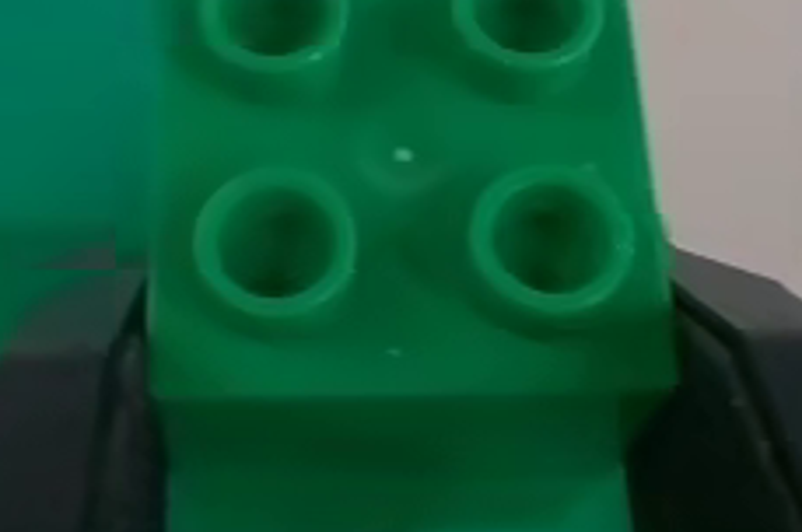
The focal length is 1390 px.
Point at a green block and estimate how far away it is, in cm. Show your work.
Position in the image: (415, 334)
Opposite edges: (155, 239), (663, 239)
Apparent size = 663 - 155 = 508 px
Physical size ≈ 3.1 cm
Depth = focal length × physical size / apparent size = 1390 × 3.1 / 508 = 8.5 cm
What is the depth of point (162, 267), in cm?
8.4
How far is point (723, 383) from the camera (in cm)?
7.3
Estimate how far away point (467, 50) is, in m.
0.087
